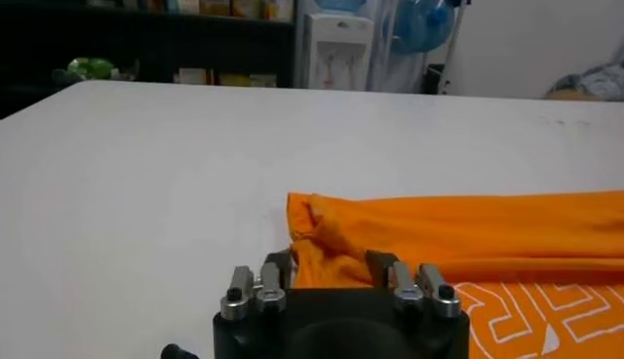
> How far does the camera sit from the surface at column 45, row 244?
I'd estimate 223 millimeters.
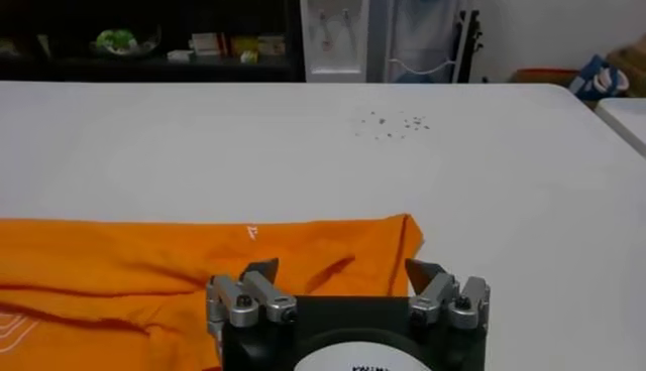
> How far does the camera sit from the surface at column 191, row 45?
I'd estimate 1829 millimeters.
